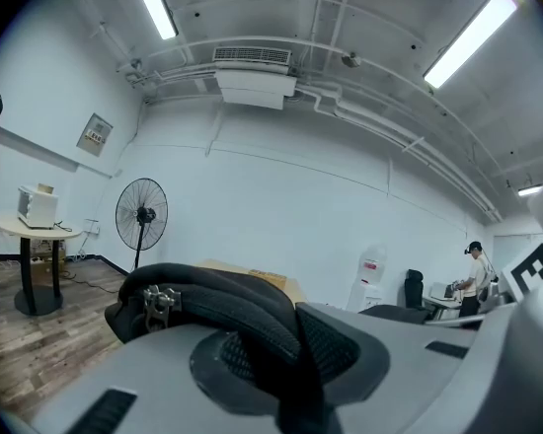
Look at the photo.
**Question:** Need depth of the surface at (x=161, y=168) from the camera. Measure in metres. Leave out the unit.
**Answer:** 2.06

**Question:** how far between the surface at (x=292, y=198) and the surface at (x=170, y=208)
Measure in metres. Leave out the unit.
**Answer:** 1.72

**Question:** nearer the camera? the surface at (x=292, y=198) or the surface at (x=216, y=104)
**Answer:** surface at (x=292, y=198)

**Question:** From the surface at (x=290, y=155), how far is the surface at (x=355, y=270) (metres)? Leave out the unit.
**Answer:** 1.78

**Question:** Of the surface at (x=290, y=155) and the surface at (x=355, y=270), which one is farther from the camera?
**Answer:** surface at (x=290, y=155)

